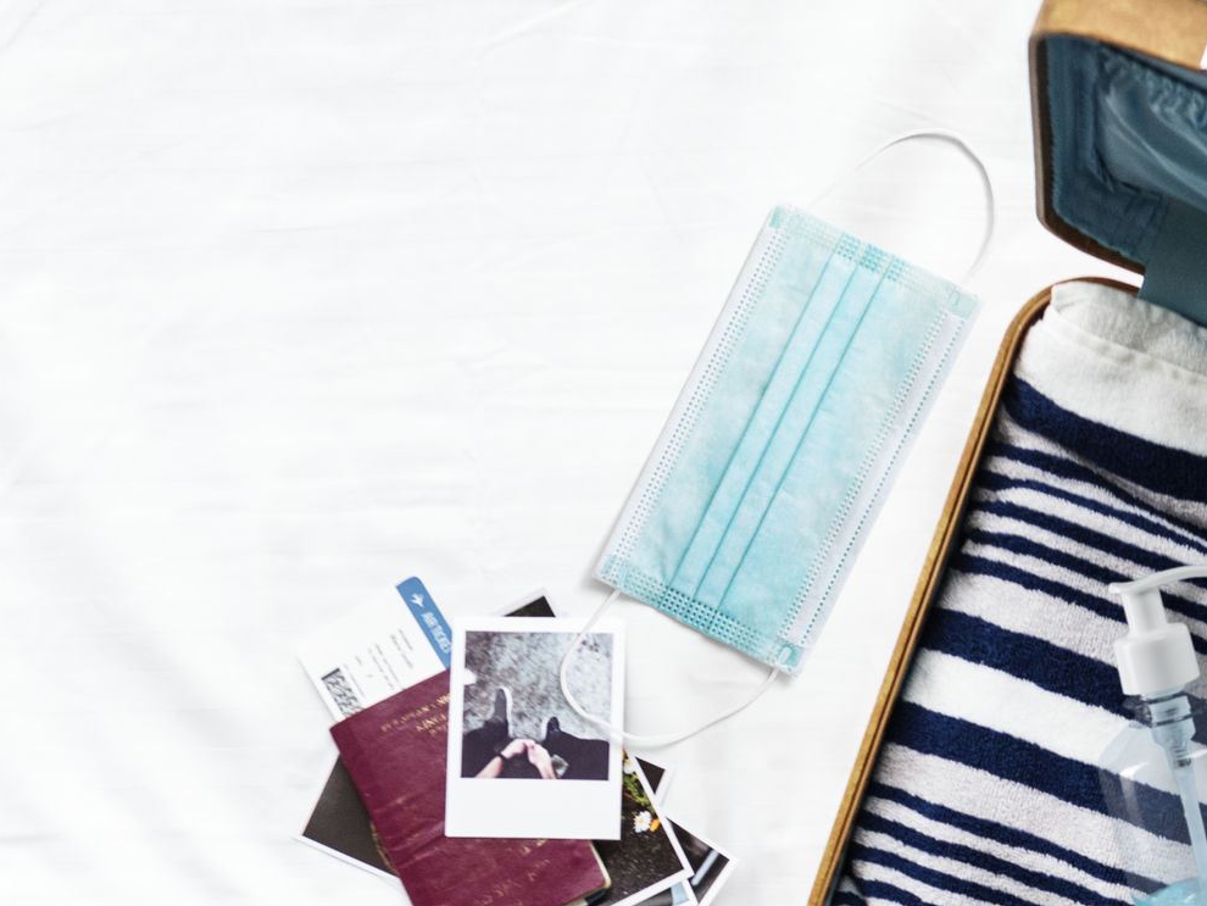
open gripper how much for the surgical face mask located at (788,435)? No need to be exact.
The real-world width of the surgical face mask located at (788,435) is close to 103 mm.

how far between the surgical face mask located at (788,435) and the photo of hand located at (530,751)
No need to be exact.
Between the surgical face mask located at (788,435) and the photo of hand located at (530,751), the distance is 186 mm.

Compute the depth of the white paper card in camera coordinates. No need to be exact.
The camera's distance to the white paper card comes out to 724 mm.

